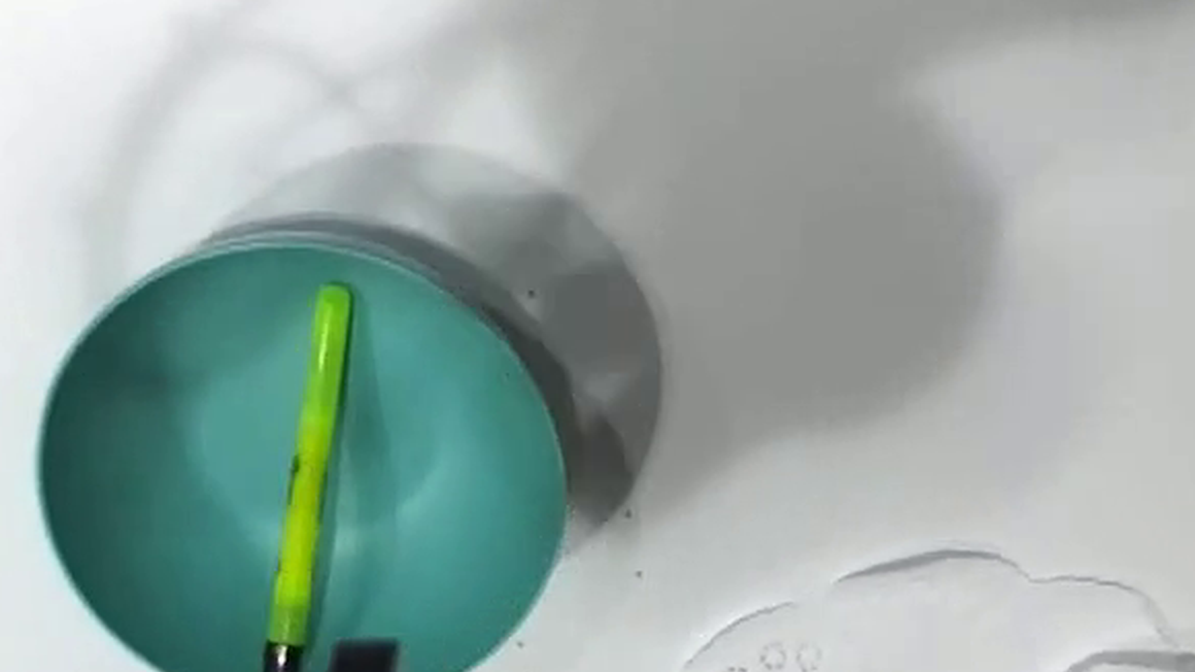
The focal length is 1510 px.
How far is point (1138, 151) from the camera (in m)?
0.527
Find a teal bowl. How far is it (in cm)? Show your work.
Pixel: (174, 394)
Edges: (44, 505), (554, 438)
Apparent size = √((554 − 44)² + (505 − 438)²) = 514 px
Physical size ≈ 17.0 cm
Depth = focal length × physical size ÷ apparent size = 1510 × 17.0 ÷ 514 = 49.9 cm
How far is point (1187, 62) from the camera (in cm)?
51.3
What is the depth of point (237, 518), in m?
0.564
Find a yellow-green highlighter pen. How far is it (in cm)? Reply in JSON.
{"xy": [303, 524], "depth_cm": 52.5}
